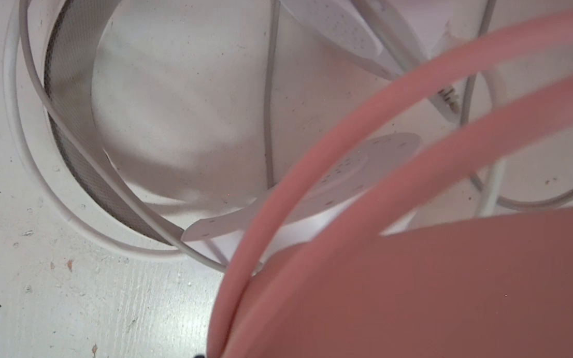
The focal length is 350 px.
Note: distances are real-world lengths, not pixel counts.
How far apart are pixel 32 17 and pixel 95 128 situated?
0.246 feet

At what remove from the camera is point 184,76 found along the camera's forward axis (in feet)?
0.71

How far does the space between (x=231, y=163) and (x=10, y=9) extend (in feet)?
0.55

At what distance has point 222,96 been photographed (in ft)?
0.74

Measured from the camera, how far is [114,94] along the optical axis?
20.9 cm

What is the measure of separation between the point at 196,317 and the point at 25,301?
0.12m

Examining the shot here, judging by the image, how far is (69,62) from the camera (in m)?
0.17

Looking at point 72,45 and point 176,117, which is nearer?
point 72,45

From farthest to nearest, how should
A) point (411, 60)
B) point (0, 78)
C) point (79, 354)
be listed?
point (79, 354) → point (0, 78) → point (411, 60)

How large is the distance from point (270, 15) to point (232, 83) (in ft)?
0.15

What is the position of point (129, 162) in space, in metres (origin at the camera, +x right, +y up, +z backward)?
(-0.105, 0.010, -0.217)

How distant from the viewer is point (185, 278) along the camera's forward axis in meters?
0.24

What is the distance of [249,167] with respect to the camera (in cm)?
23.5

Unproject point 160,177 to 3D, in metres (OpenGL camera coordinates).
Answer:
(-0.085, 0.001, -0.223)

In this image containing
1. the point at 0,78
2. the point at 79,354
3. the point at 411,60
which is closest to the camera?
the point at 411,60

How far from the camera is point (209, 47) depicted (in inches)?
8.57

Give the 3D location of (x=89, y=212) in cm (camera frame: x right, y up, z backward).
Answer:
(-13.5, -2.2, -21.6)

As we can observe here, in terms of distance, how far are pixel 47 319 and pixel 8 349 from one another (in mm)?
38

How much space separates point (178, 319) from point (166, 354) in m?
0.03

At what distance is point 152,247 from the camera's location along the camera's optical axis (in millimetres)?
229

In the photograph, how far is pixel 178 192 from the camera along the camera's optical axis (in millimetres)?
227

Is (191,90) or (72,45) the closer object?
(72,45)

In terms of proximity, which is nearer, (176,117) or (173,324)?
(176,117)
